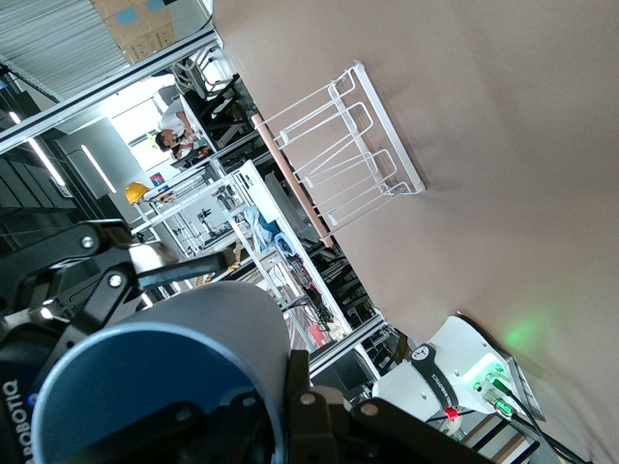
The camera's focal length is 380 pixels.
point column 338, row 346 z distance from camera = 1.540 m.
which farther point column 514, row 351 vs point column 61, row 417 = Point column 514, row 351.
point column 131, row 317 observed depth = 0.128 m.
point column 438, row 120 distance from lens = 0.497 m.
point column 545, row 423 z distance from camera = 0.723 m.
point column 338, row 346 ↔ point column 131, row 317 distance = 1.488 m.
point column 123, row 376 z-depth = 0.155 m.
